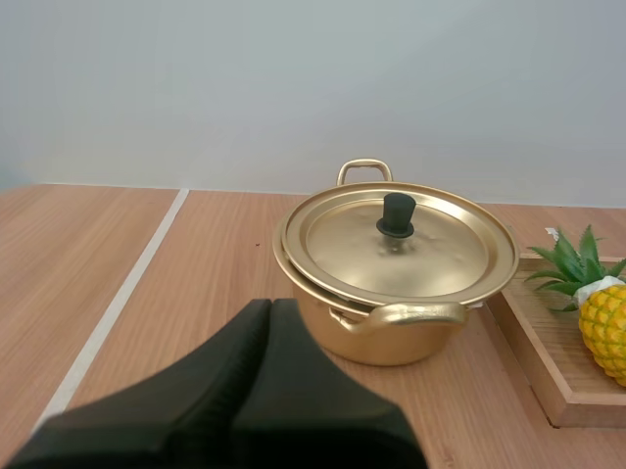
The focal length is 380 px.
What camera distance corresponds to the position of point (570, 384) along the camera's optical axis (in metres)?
0.257

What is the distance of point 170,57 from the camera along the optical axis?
406 millimetres

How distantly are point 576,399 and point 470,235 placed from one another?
4.98 inches

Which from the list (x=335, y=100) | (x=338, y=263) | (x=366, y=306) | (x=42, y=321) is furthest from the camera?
(x=335, y=100)

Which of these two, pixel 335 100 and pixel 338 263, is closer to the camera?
pixel 338 263

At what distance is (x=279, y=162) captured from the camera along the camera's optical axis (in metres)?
0.472

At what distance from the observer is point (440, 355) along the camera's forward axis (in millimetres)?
287

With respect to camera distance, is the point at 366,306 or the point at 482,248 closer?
the point at 366,306

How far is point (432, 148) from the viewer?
0.460 m

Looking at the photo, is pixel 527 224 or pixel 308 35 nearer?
pixel 308 35

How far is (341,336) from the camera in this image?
254mm

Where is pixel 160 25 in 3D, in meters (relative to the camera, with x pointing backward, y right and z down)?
(-0.389, -0.156, -0.214)

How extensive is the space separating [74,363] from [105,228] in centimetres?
18.6

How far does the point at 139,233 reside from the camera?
410 mm

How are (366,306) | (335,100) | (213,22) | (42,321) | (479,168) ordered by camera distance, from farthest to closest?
(479,168)
(335,100)
(213,22)
(42,321)
(366,306)

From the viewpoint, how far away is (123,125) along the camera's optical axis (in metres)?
0.449

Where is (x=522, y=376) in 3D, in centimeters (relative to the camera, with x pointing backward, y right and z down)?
(-27.3, 15.3, 10.4)

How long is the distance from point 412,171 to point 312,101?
0.153 metres

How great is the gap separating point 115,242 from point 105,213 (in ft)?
0.220

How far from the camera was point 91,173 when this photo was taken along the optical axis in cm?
48.4

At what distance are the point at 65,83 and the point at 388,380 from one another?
0.453m

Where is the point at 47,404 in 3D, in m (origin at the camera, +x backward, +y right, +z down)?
(-0.240, -0.166, 0.107)

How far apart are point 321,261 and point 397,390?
10.2 centimetres
